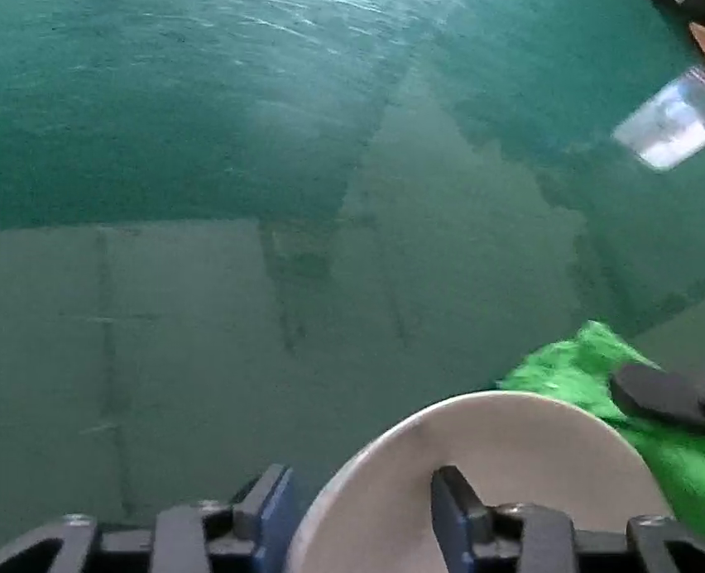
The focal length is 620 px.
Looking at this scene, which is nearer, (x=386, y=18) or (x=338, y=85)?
(x=338, y=85)

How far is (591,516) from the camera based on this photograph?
0.152 meters

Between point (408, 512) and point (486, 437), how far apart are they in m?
0.028

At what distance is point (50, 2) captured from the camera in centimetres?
21.2

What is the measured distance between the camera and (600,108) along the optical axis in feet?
0.967

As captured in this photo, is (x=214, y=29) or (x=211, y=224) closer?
(x=211, y=224)

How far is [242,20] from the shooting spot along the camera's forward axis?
0.779ft

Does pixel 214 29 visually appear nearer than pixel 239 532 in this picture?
No

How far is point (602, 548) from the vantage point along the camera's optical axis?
8.7cm

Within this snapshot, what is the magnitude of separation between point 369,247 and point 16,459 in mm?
131

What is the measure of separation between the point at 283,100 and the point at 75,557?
0.185m

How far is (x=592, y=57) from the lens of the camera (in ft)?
1.036

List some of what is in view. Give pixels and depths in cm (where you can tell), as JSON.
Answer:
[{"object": "green glass table", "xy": [109, 134]}, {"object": "white bowl", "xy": [398, 533], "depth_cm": 13.3}]

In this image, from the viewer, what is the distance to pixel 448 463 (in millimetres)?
142

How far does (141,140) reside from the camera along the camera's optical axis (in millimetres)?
198

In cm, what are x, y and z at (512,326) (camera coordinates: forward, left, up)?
(21.6, -5.7, -1.4)

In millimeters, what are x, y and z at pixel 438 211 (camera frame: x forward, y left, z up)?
(226, -32, 28)

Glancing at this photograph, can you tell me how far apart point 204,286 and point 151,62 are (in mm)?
95
